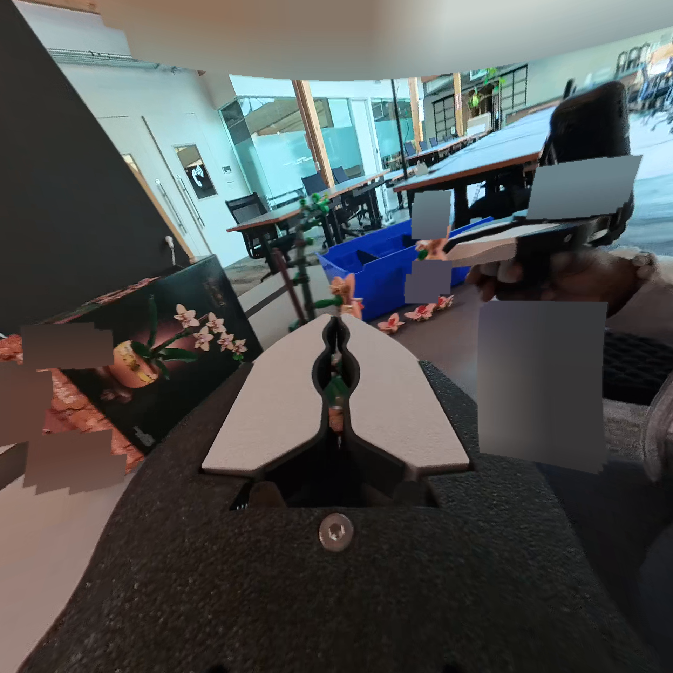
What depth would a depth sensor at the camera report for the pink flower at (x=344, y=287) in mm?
The estimated depth of the pink flower at (x=344, y=287) from the camera is 235 millimetres.

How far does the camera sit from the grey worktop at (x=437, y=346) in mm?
The camera sees the grey worktop at (x=437, y=346) at a depth of 398 millimetres.

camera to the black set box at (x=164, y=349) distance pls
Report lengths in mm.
From the lens, the black set box at (x=164, y=349) is about 380 millimetres away.

